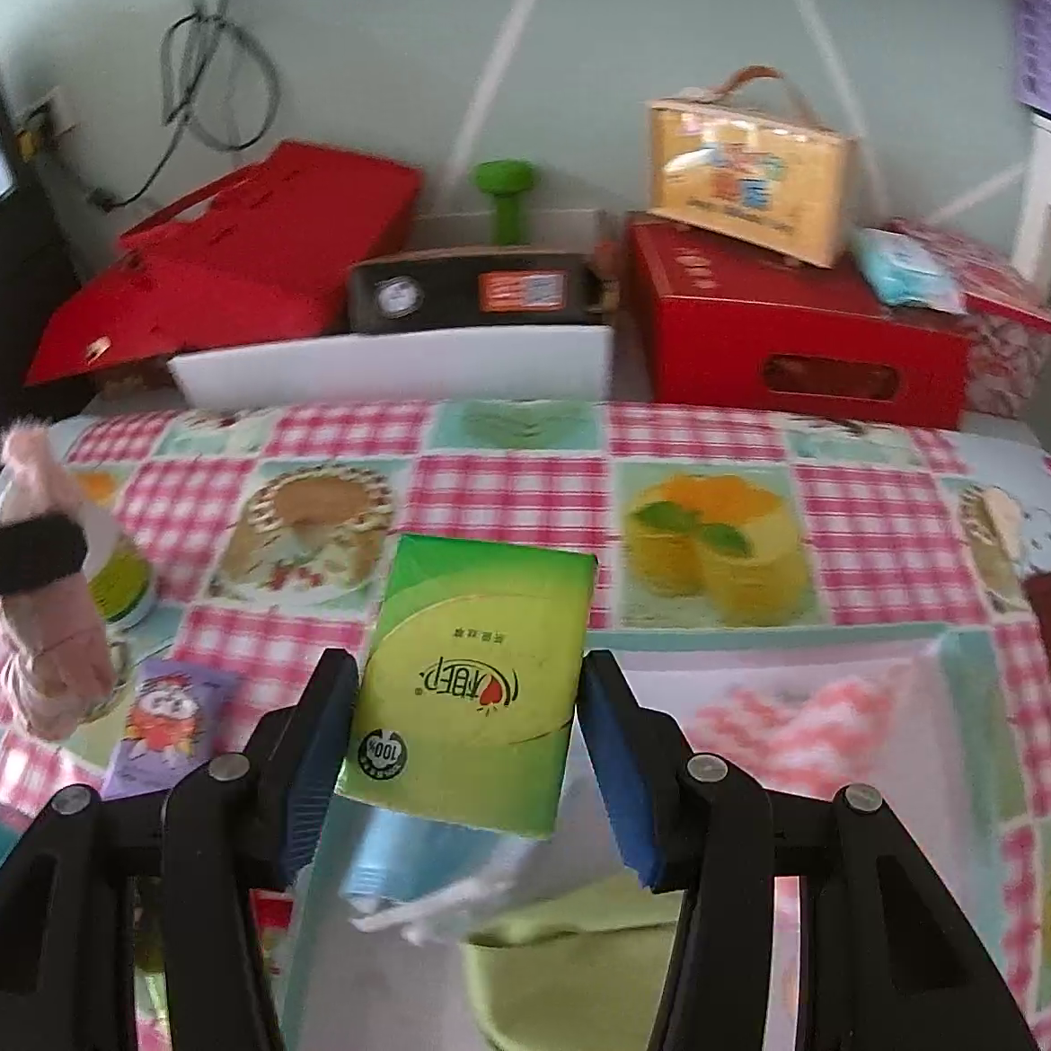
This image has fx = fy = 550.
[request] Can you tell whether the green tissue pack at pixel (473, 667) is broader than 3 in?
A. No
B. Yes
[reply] A
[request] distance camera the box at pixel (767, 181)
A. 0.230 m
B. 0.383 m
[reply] B
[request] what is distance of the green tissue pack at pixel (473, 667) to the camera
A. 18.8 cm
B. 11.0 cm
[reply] B
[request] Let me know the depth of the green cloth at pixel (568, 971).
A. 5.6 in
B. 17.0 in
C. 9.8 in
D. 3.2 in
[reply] A
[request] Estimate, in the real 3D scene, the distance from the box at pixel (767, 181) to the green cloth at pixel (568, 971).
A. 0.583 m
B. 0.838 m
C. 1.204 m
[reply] A
